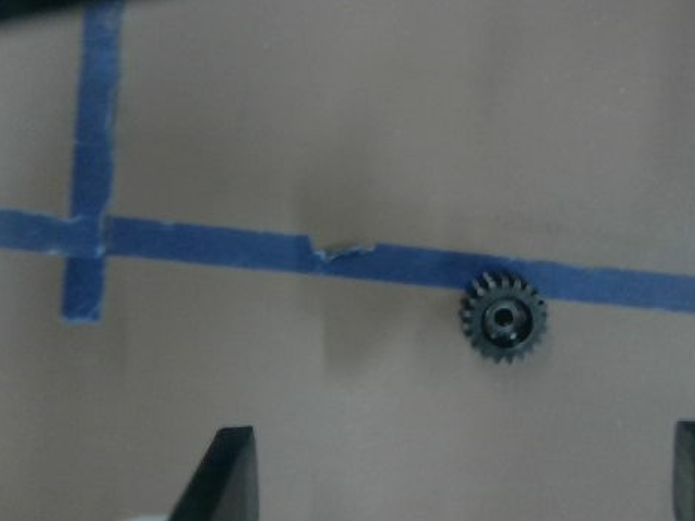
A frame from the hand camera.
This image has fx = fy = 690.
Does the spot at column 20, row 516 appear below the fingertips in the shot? Yes.
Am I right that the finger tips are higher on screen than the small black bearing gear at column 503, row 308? No.
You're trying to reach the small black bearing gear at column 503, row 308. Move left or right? From what I can see, right.
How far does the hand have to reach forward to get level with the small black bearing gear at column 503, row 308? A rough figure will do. Close to 2 centimetres.
